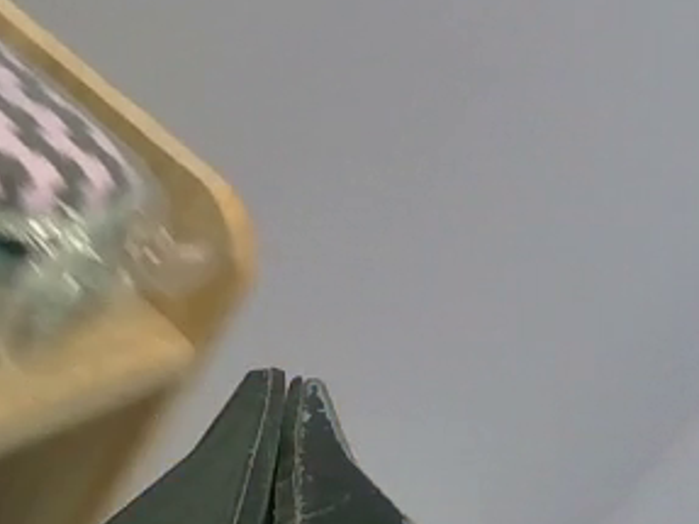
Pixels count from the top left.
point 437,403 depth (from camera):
734 millimetres
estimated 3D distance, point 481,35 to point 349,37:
85 millimetres
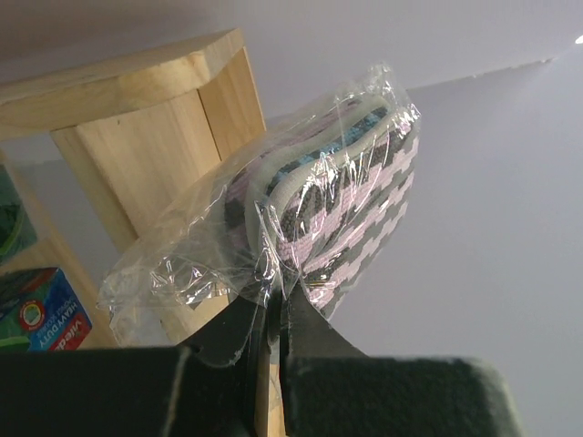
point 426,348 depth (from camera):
512 millimetres
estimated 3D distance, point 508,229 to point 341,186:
459 millimetres
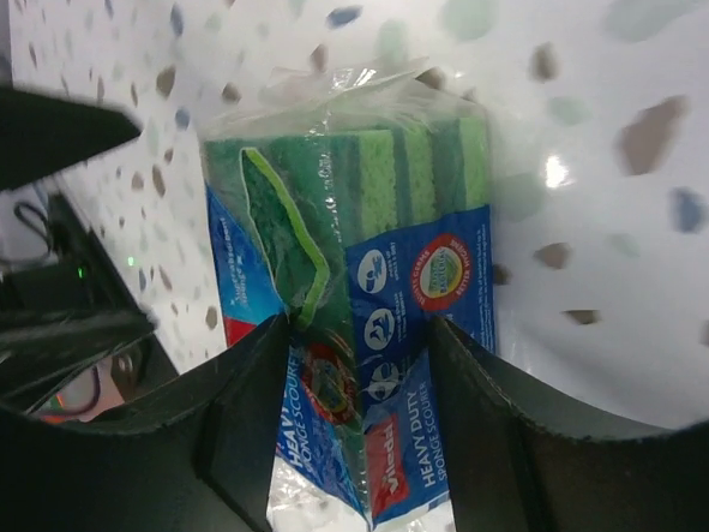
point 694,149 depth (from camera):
114 millimetres
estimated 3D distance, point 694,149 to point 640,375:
64 millimetres
